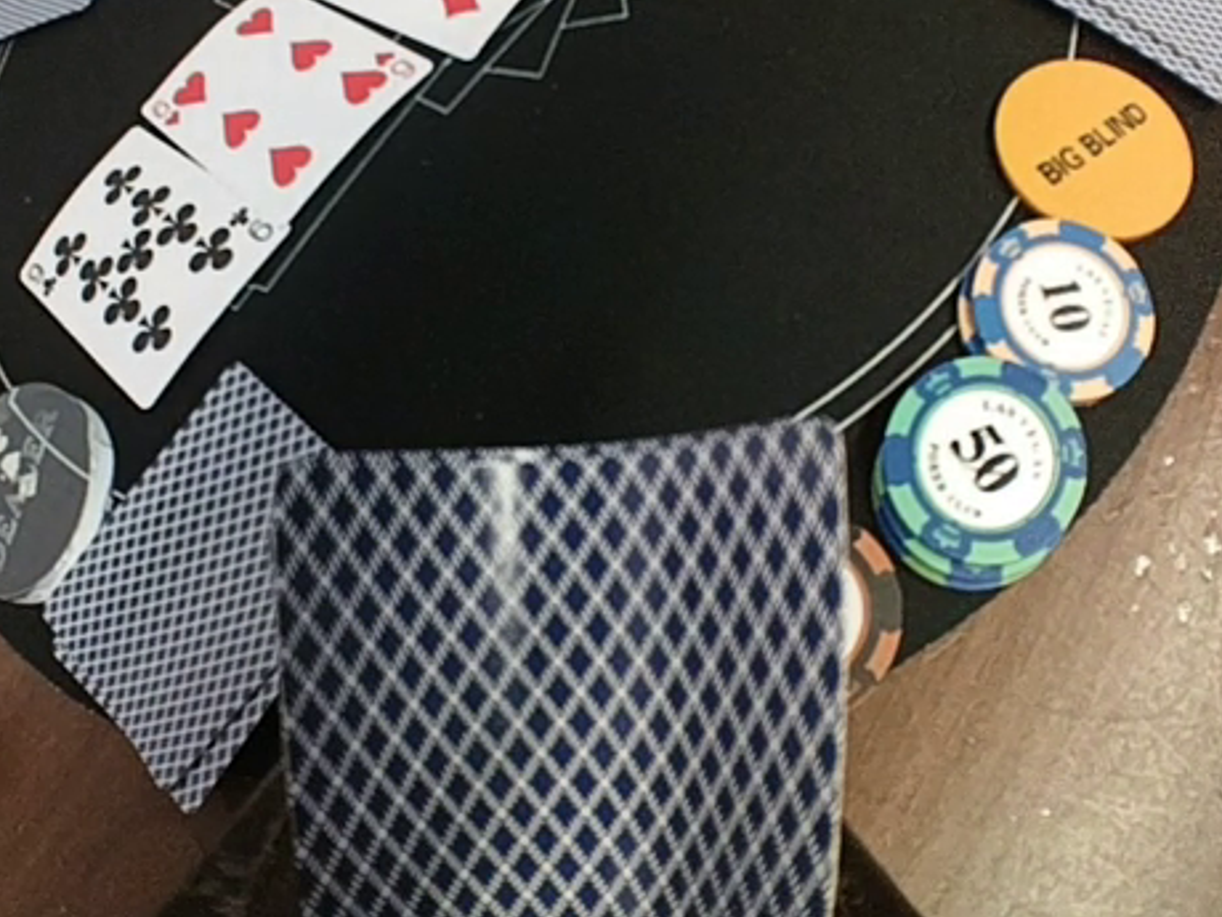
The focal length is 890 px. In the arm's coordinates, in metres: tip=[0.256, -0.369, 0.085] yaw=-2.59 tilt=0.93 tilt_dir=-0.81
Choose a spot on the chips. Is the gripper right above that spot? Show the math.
Chips: pixel (1058, 309)
Spot straight below the gripper: (540, 795)
Gap right in the picture ≈ 0.091 m
Gap up in the picture ≈ 0.080 m
Picture right, in the arm's axes = (cos(yaw), sin(yaw)) = (cos(-2.59), sin(-2.59)) = (-0.852, -0.524)
Picture up, in the arm's axes = (-sin(yaw), cos(yaw)) = (0.524, -0.852)
Move = gap right × picture right + gap up × picture up = 0.091 × (-0.852, -0.524) + 0.080 × (0.524, -0.852) = (-0.036, -0.116) m
Target = tip + move = (0.256, -0.369) + (-0.036, -0.116) = (0.220, -0.485) m
Length of the move = √((-0.036)² + (-0.116)²) = 0.121 m
Lined up (within 0.02 m)? 0.121 ≥ 0.02, so no
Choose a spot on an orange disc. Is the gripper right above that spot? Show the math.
Orange disc: pixel (1093, 147)
Spot straight below the gripper: (540, 795)
Gap right in the picture ≈ 0.112 m
Gap up in the picture ≈ 0.119 m
Picture right, in the arm's axes = (cos(yaw), sin(yaw)) = (cos(-2.59), sin(-2.59)) = (-0.852, -0.524)
Picture up, in the arm's axes = (-sin(yaw), cos(yaw)) = (0.524, -0.852)
Move = gap right × picture right + gap up × picture up = 0.112 × (-0.852, -0.524) + 0.119 × (0.524, -0.852) = (-0.033, -0.160) m
Target = tip + move = (0.256, -0.369) + (-0.033, -0.160) = (0.223, -0.529) m
Length of the move = √((-0.033)² + (-0.160)²) = 0.163 m
Lined up (within 0.02 m)? 0.163 ≥ 0.02, so no
